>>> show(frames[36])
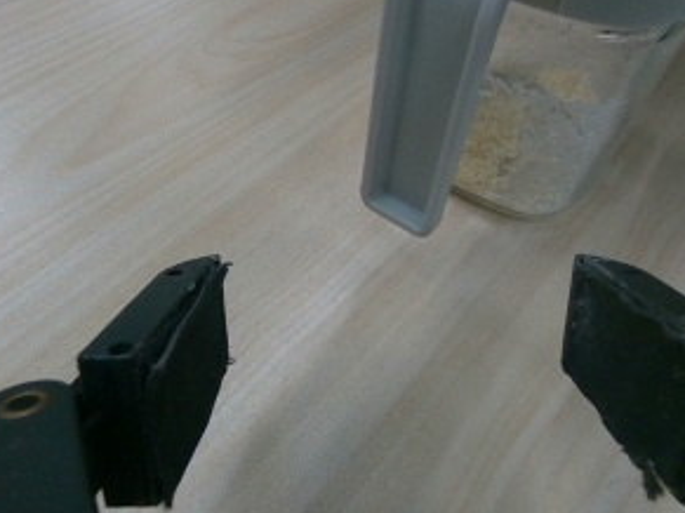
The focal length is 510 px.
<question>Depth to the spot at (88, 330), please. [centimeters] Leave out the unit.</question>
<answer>14.0</answer>
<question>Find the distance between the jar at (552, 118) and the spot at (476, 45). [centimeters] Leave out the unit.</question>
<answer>4.8</answer>
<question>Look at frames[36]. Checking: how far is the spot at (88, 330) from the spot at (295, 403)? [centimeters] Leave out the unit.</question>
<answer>6.0</answer>
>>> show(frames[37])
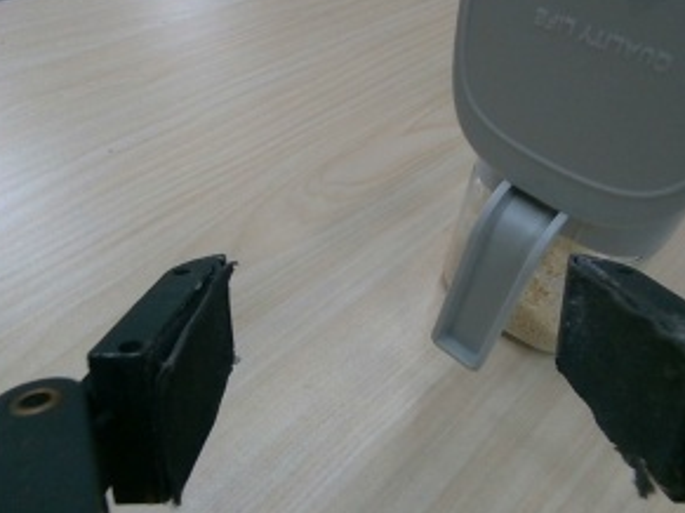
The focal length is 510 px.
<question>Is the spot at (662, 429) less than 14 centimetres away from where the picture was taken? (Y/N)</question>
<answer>Y</answer>
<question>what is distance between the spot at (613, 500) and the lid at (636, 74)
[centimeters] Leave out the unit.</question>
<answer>15.2</answer>
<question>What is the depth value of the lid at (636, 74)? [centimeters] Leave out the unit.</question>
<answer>11.2</answer>
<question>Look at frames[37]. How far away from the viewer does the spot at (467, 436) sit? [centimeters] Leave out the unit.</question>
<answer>19.7</answer>
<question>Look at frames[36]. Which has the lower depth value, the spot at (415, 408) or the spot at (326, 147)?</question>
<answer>spot at (415, 408)</answer>
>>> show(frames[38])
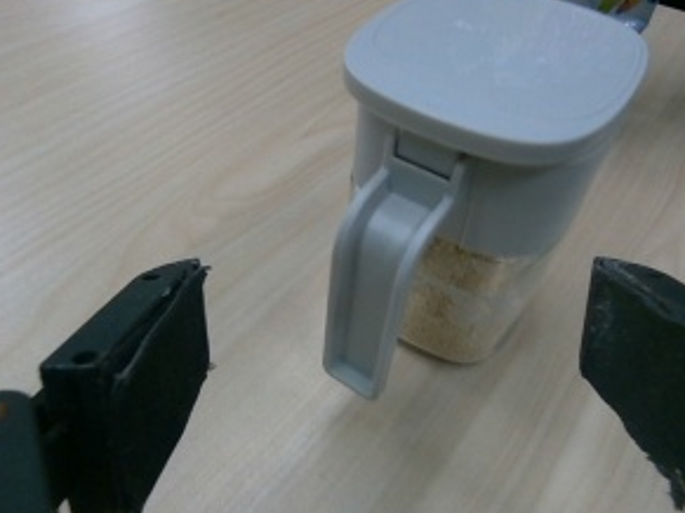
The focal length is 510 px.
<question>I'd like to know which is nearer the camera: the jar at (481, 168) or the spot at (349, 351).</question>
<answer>jar at (481, 168)</answer>
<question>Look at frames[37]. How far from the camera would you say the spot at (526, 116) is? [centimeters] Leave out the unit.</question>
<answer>13.6</answer>
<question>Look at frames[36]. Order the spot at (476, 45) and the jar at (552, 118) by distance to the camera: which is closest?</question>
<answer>spot at (476, 45)</answer>
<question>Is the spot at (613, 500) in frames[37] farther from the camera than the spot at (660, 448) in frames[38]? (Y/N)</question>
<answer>Y</answer>
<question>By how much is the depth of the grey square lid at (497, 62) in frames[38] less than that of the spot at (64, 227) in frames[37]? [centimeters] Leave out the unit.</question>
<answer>11.8</answer>
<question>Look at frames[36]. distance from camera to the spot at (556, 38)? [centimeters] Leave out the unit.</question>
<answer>11.4</answer>
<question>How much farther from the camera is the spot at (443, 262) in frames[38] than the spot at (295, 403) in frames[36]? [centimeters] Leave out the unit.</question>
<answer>3.3</answer>
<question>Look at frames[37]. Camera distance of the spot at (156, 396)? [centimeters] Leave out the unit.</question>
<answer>6.7</answer>
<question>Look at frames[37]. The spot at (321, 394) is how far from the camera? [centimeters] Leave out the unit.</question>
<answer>20.5</answer>
